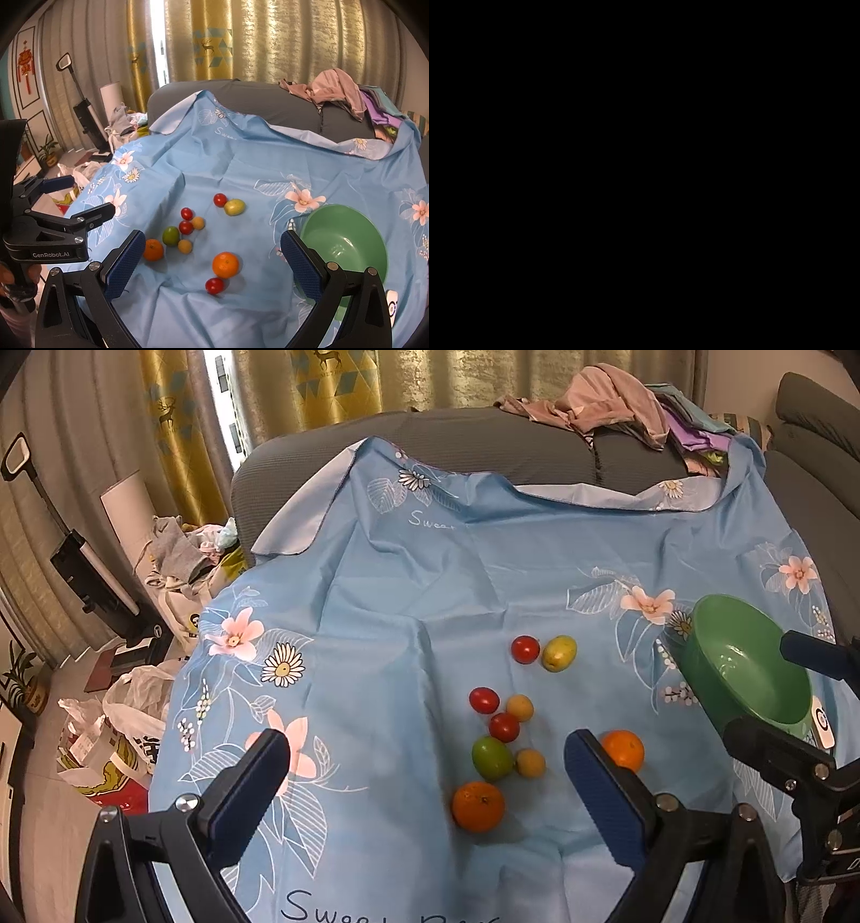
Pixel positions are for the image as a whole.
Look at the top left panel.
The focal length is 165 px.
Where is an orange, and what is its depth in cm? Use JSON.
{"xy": [152, 249], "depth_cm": 26.2}
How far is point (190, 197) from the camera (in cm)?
39.7
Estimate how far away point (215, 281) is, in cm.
22.8
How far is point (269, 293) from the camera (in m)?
0.204
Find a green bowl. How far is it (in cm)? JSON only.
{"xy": [346, 219], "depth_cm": 25.3}
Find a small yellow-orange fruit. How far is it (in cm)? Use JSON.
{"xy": [197, 222], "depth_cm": 32.3}
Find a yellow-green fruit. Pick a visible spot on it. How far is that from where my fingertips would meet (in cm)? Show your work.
Where the fingertips would meet: at (215, 229), depth ≈ 12.9 cm
Yellow-green fruit: at (234, 207), depth ≈ 33.9 cm
Ahead = object depth − fingertip depth = 33.9 − 12.9 = 21.0 cm
Right of the fingertips ≈ 4.3 cm
Down from the fingertips ≈ 1.2 cm
Total distance = √(ahead² + right² + down²) = √(21.0² + 4.3² + 1.2²) = 21.5 cm
